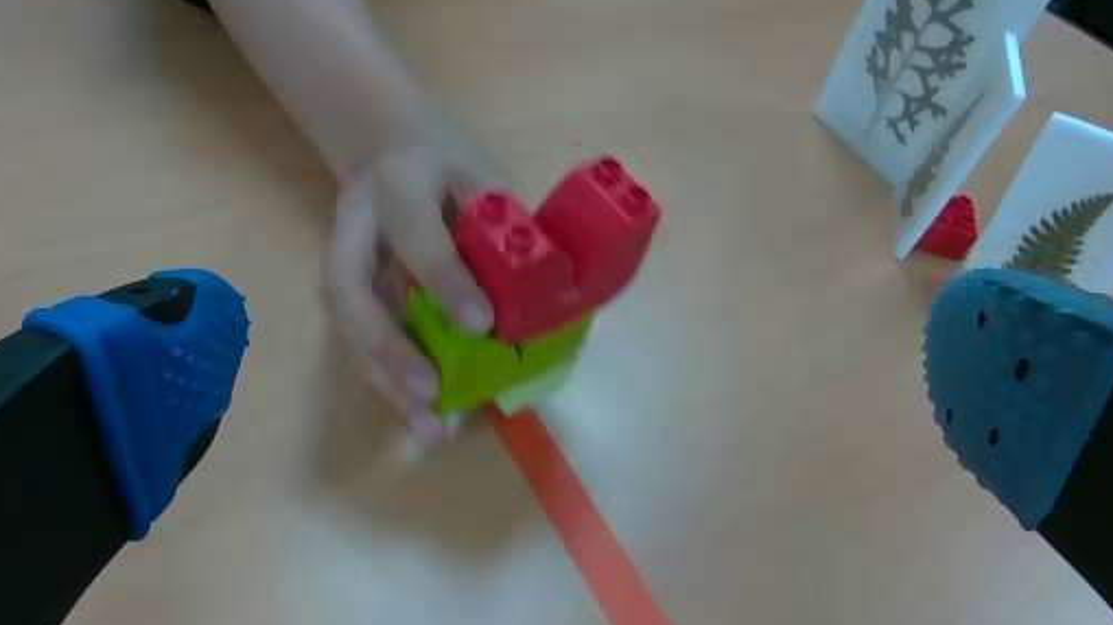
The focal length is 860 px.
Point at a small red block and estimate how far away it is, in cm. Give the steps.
Position in the image: (952, 234)
Edge pixels: (937, 254), (973, 206)
Span in the image = sqrt((973 - 937)^2 + (254 - 206)^2) = 60 px
Actual span: about 3.2 cm
Distance = focal length * actual span / span in the image = 860 * 3.2 / 60 = 45.9 cm
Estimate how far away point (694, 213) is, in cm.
46.1
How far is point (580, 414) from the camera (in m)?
0.366
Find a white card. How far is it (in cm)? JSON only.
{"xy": [1092, 197], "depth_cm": 39.5}
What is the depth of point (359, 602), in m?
0.302
